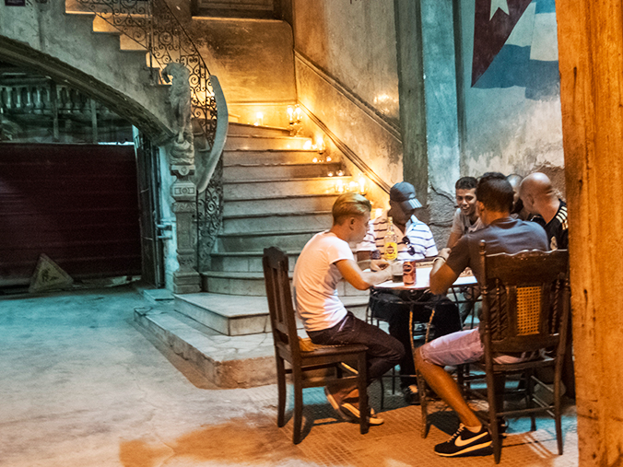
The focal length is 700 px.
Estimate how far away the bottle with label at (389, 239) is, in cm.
461.3
